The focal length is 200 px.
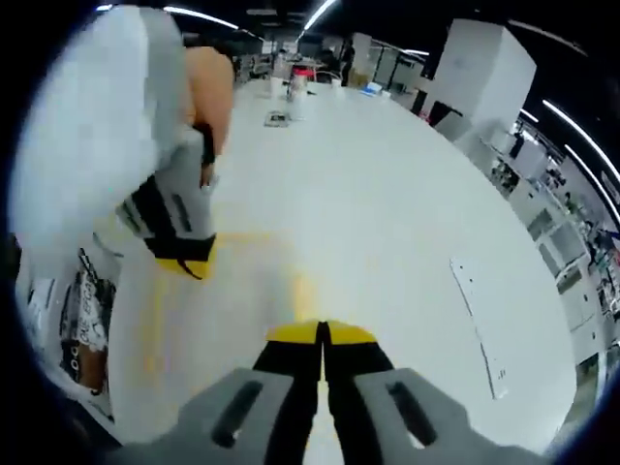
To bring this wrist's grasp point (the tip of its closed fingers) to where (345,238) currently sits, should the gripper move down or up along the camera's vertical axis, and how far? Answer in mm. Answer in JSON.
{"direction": "up", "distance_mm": 47}

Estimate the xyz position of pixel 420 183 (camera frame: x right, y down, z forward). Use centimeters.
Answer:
(26.5, -13.4, 48.8)

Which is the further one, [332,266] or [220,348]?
[332,266]

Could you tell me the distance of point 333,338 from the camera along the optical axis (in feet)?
0.29

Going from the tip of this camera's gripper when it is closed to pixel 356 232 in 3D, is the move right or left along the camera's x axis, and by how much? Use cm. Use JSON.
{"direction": "right", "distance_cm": 4.7}

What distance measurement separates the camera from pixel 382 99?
131.0 cm

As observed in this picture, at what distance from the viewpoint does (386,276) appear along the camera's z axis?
28.6 cm

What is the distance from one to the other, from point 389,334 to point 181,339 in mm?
261

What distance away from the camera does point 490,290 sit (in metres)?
0.30

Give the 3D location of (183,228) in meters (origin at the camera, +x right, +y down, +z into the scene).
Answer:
(-0.074, -0.003, 0.091)

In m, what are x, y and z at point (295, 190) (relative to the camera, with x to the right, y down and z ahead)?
(-0.048, -0.082, 0.376)

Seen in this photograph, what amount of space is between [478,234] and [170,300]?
2.064 feet

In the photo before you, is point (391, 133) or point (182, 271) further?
point (391, 133)

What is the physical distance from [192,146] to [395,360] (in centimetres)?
27.9

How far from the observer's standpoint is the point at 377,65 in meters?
4.42

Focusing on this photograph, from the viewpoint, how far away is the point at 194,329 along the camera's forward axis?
0.19 metres

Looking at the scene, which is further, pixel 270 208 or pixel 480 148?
pixel 480 148

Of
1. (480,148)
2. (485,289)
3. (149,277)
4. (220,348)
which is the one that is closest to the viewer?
(220,348)

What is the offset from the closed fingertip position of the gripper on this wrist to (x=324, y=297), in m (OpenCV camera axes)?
(-0.008, 0.027, 0.124)

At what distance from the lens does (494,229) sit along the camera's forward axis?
1.446 ft

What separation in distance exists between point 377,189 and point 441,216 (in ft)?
0.54

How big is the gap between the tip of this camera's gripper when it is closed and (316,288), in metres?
0.13

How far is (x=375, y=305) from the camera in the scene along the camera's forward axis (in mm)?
254

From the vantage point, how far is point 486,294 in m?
0.29

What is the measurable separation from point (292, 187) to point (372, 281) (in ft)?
0.75

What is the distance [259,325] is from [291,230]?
15.3 centimetres

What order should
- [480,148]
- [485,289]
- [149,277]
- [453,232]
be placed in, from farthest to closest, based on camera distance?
[480,148]
[453,232]
[485,289]
[149,277]
